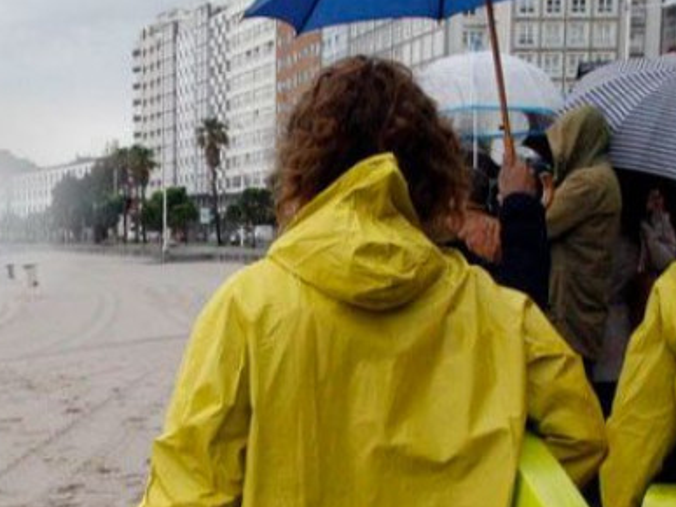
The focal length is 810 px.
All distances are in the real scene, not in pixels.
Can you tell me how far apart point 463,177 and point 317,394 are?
0.57 m

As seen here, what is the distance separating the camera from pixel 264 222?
241 feet

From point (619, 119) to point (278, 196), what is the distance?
2.82 m

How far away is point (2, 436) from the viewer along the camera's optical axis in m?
7.78

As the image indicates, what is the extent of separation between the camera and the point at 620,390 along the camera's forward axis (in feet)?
7.69

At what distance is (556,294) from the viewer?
3422mm

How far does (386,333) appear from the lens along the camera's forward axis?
55.9 inches

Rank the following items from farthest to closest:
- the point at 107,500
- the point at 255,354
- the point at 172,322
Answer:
the point at 172,322
the point at 107,500
the point at 255,354

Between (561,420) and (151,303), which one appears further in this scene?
(151,303)

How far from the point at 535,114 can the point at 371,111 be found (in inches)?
254

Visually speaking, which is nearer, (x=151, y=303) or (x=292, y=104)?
(x=292, y=104)

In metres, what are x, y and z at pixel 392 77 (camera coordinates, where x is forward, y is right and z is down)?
(1.64, 0.11, -0.35)

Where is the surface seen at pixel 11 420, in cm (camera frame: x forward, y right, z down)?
(843, -354, 182)

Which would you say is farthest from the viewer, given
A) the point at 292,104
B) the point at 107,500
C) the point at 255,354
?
the point at 107,500

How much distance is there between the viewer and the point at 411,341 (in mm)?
1418

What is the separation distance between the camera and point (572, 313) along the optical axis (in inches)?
135

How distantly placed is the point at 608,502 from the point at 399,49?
77480 millimetres

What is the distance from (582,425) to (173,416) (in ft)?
2.40

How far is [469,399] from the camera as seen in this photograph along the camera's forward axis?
55.8 inches

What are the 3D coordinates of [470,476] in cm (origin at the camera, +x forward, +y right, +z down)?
(140, 22, 38)

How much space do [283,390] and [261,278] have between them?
203 millimetres

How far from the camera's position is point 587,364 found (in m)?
3.59

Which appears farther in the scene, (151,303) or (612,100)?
(151,303)
